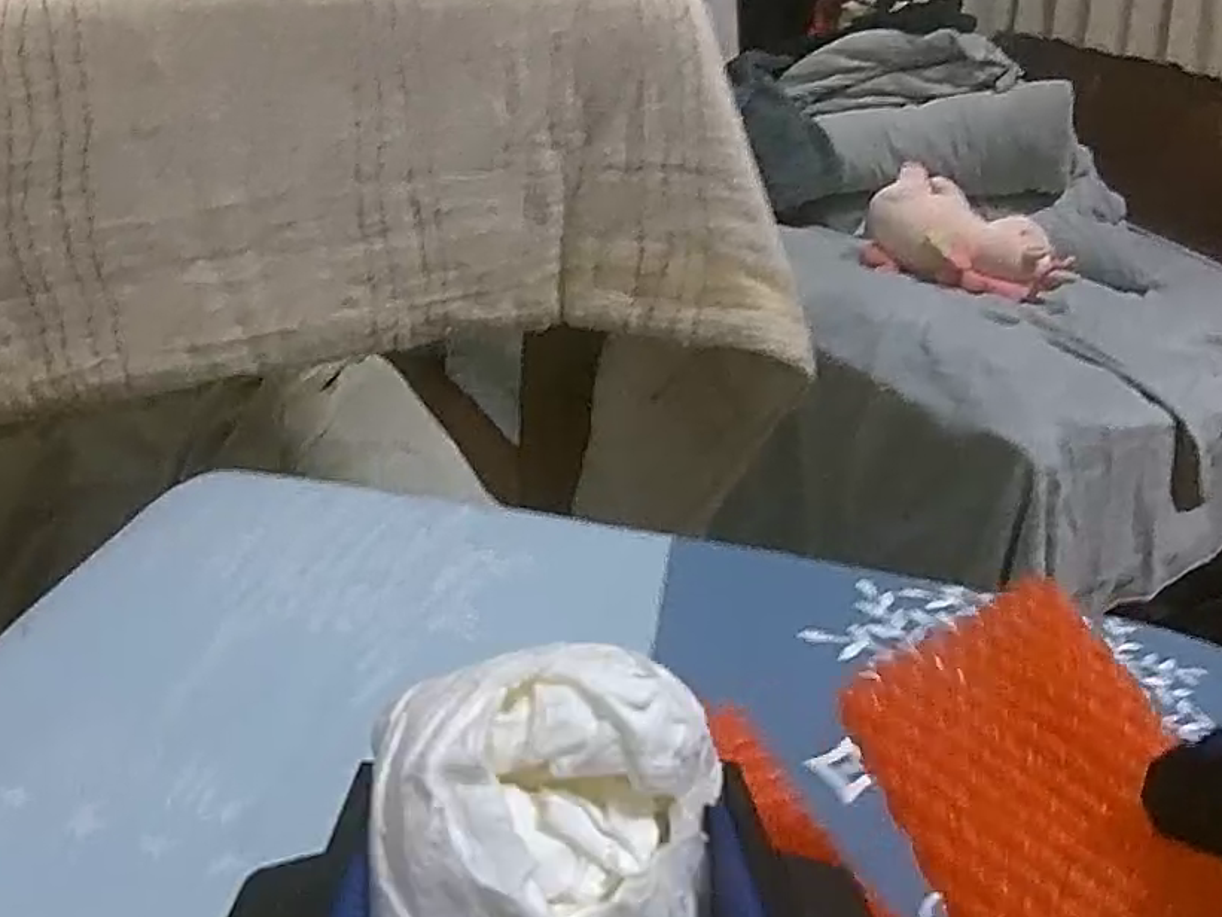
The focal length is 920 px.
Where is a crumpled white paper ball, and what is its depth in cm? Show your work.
Pixel: (545, 859)
Edge pixels: (369, 846), (706, 862)
Size in the image = sqrt((706 - 369)^2 + (862 - 846)^2) = 337 px
Real size ≈ 4.0 cm
Depth = focal length * real size / size in the image = 920 * 4.0 / 337 = 10.9 cm
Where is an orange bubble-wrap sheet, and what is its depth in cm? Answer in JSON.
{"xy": [1036, 800], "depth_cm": 16.8}
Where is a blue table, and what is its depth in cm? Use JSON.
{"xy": [128, 785], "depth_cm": 29.4}
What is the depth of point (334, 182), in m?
0.519
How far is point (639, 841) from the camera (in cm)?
10.4
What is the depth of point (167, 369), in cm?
53.1
